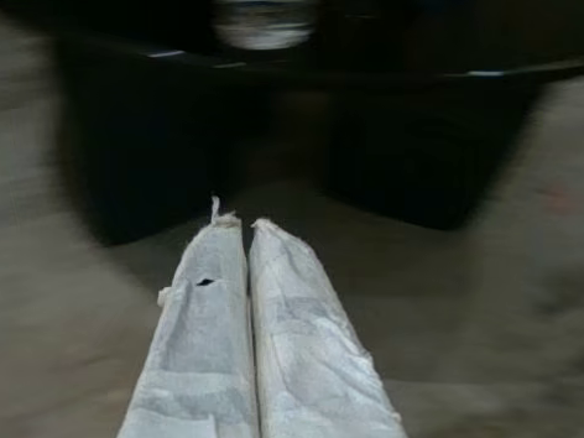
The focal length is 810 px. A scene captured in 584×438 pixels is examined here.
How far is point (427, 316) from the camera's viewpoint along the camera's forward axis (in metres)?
1.091

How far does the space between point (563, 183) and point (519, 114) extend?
338 mm

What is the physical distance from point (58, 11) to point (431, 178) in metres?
0.638

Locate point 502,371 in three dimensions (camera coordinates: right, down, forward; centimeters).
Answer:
(25.5, 19.2, 102.8)

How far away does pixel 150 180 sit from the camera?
1.065 meters

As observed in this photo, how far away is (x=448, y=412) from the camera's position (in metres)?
0.965

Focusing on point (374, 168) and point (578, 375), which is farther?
point (374, 168)

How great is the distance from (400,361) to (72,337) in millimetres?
413

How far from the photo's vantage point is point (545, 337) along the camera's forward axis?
1.085 metres

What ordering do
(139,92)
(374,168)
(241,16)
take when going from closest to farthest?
(241,16)
(139,92)
(374,168)

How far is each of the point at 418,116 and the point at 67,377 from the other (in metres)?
0.578

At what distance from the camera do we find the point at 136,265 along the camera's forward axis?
3.585 feet

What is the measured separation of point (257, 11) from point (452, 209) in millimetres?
618

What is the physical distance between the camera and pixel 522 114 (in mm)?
1084

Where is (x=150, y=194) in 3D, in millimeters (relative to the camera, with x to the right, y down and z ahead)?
(-197, -31, 1086)

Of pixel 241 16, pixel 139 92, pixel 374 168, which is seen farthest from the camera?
pixel 374 168

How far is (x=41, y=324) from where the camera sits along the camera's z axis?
0.987 m

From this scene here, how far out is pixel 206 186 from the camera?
1.150 m

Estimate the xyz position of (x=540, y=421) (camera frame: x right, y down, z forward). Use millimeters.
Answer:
(286, 240, 975)

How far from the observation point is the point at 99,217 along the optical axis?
1.094 meters

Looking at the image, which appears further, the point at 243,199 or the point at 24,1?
the point at 243,199

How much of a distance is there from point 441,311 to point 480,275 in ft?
0.343

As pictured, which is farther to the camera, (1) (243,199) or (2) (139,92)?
(1) (243,199)
